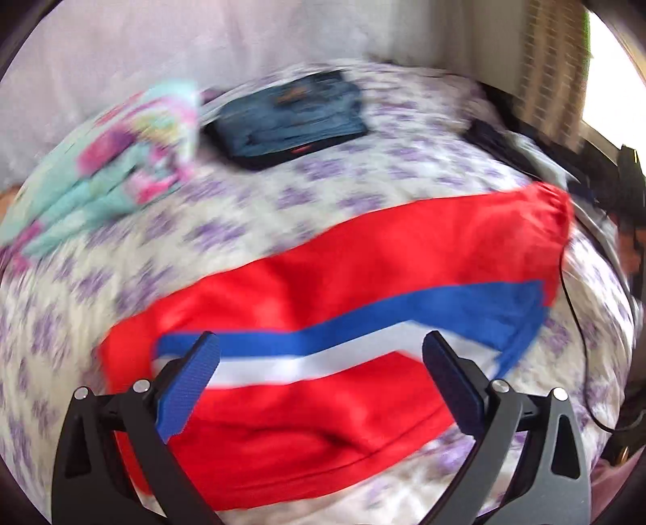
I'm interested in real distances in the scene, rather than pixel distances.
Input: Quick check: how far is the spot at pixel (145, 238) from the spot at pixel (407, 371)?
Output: about 26.6 cm
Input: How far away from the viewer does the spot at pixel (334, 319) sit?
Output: about 16.2 cm
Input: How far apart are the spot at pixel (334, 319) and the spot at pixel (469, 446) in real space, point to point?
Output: about 13.6 cm
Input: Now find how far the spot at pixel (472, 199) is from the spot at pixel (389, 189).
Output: about 11.4 cm
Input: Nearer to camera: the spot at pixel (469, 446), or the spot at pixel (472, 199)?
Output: the spot at pixel (469, 446)
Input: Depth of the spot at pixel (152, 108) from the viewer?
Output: about 25.3 cm
